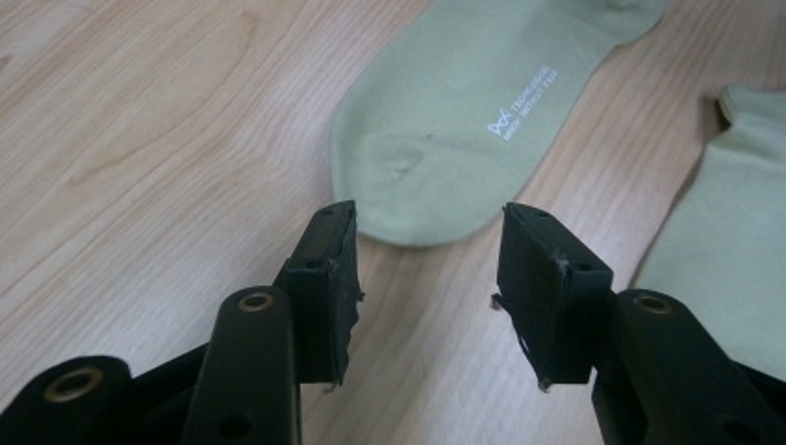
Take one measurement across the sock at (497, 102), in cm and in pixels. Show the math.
Actual span ≈ 8.0 cm
Edges: (407, 30), (550, 145)
Span in the image = √((550 − 407)² + (145 − 30)²) = 184 px
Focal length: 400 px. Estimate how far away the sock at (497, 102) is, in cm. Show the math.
Distance from the camera = focal length × actual span / span in the image = 400 × 8.0 / 184 = 17.4 cm
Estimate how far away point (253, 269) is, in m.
0.14
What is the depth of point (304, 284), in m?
0.07
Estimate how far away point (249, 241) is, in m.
0.14
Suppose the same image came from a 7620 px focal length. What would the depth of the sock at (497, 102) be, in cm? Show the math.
Distance from the camera = focal length × actual span / span in the image = 7620 × 8.0 / 184 = 331.3 cm
